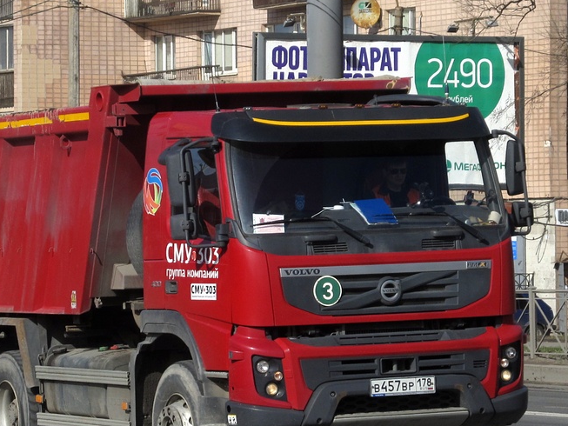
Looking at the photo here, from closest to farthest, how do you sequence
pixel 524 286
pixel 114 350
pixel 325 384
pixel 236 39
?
pixel 325 384
pixel 114 350
pixel 524 286
pixel 236 39

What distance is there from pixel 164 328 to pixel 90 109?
1984 mm

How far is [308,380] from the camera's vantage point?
882 centimetres

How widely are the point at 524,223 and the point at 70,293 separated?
365cm

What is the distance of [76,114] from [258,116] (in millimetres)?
2295

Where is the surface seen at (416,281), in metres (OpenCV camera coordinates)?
(0.88, 0.45, 9.05)

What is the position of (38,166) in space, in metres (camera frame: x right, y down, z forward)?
(-2.08, -0.40, 11.43)

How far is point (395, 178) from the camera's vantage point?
937cm

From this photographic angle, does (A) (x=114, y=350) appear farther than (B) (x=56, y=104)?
No

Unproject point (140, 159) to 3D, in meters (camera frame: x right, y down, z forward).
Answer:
(-1.11, -0.41, 10.46)

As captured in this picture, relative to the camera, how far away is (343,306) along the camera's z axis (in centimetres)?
890

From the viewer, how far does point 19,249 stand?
460 inches

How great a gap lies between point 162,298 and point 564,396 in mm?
9610

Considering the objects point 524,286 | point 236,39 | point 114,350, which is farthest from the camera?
point 236,39

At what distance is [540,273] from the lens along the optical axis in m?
36.3

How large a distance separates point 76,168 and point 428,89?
58.8ft

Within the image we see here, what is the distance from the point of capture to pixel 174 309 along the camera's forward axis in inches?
378

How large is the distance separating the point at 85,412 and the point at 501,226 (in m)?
3.67

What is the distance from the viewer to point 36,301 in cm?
1138

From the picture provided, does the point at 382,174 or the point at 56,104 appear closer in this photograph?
the point at 382,174

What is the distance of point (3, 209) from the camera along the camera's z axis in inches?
470

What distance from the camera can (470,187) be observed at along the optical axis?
9.67 meters

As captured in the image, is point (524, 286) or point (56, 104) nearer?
point (524, 286)
